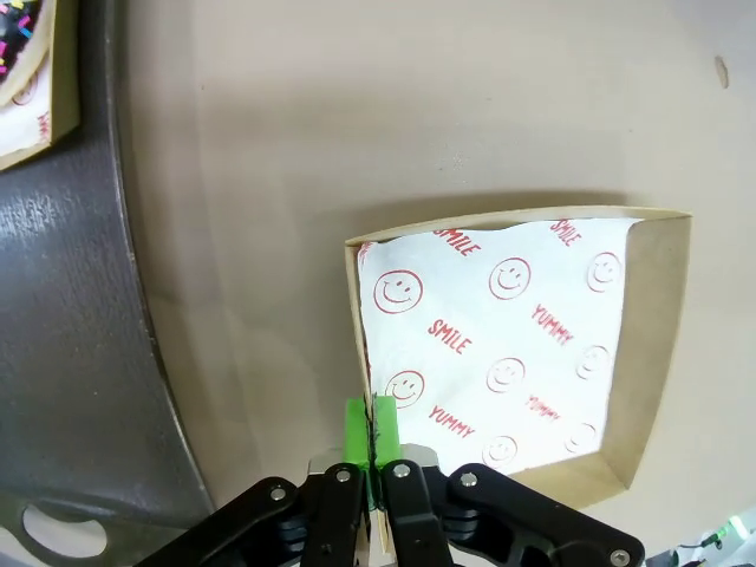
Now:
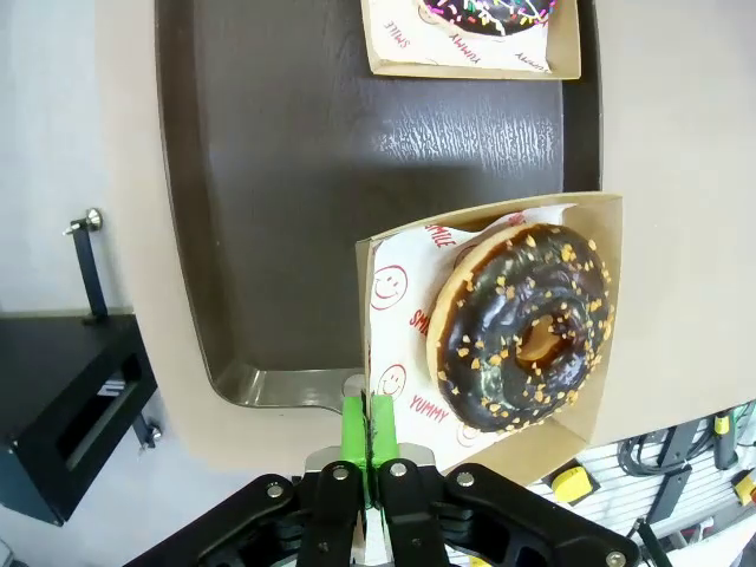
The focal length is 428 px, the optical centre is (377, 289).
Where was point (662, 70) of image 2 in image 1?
[357, 46]
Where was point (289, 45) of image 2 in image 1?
out of view
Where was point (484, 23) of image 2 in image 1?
out of view
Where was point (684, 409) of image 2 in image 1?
out of view
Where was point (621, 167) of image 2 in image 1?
[262, 272]
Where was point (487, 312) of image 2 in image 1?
out of view
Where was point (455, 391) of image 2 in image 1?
moved
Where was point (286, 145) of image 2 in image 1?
out of view
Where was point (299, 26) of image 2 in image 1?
out of view
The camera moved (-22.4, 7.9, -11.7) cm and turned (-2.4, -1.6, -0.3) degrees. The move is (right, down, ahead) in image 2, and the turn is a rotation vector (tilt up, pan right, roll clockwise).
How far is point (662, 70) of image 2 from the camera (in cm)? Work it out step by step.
Same point in image 1: (357, 46)
Lens distortion: too large to triangulate
Depth ≈ 24.8 cm
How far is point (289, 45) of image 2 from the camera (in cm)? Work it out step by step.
Same point in image 1: out of view, so can't triangulate
Depth ≈ 24.4 cm
